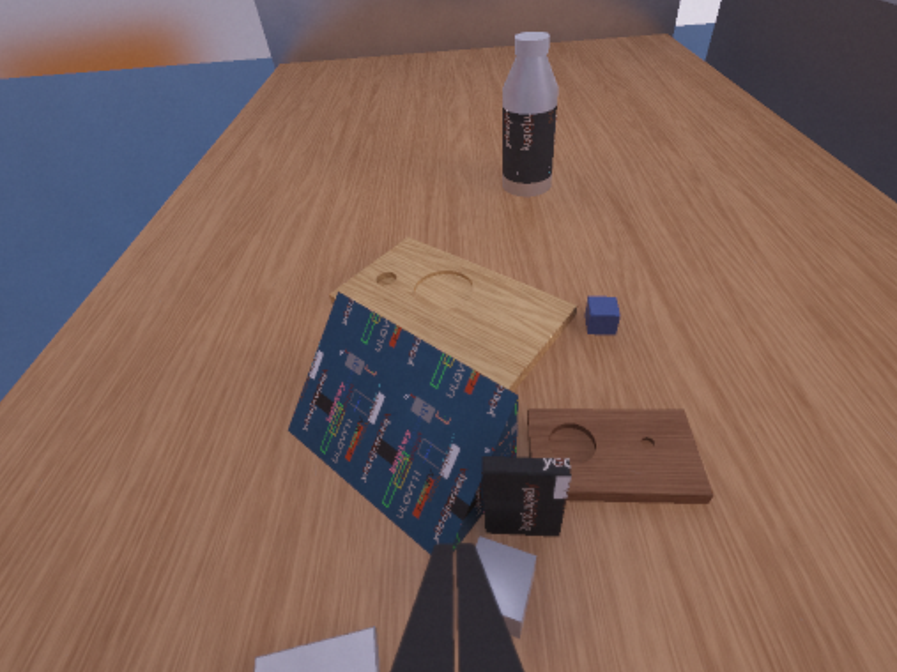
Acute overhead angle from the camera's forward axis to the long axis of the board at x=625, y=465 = 81°
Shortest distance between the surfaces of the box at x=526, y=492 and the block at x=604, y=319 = 5.5 inches
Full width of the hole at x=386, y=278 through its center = 0.7 inches
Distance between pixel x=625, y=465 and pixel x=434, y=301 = 7.2 inches
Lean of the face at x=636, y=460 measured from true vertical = 90°
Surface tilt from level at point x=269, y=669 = 0°
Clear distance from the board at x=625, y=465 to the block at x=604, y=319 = 2.8 inches
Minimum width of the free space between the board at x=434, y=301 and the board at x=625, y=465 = 0.7 inches
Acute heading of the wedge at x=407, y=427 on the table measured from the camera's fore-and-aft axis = 45°
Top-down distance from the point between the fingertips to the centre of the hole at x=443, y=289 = 9.7 inches
